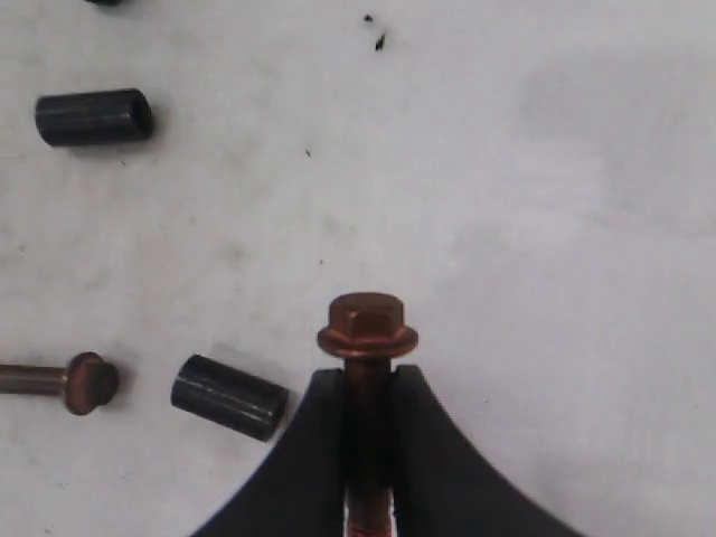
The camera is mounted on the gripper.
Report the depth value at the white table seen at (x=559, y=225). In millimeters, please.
169
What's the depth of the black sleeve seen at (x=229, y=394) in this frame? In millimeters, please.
160
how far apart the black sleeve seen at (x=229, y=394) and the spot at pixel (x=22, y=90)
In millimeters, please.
118
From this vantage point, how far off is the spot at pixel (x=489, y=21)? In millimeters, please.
169
